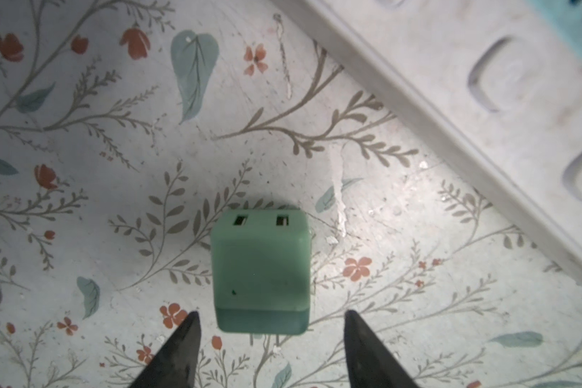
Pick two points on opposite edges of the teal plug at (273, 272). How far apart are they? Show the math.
Physical size ≈ 3.9 cm
Endpoints: (212, 272), (310, 272)
Size in pixels = 310 - 212 = 98 px
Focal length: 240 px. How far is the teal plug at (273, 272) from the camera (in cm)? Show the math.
Depth = focal length * physical size / size in pixels = 240 * 3.9 / 98 = 9.6 cm
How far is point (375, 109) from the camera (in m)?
0.100
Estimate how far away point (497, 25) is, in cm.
6.4
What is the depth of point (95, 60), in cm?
10.2
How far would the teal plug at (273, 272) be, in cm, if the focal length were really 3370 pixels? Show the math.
Depth = focal length * physical size / size in pixels = 3370 * 3.9 / 98 = 134.1 cm
